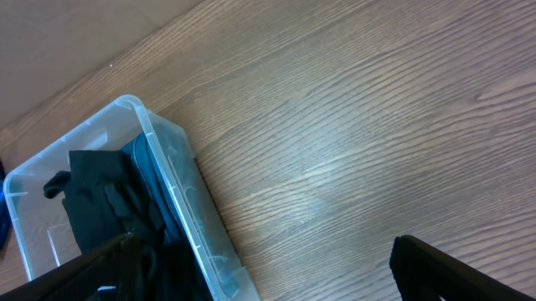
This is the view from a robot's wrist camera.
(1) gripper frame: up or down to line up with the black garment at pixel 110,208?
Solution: It's down in the gripper's frame.
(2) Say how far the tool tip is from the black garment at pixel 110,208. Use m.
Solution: 0.379m away.
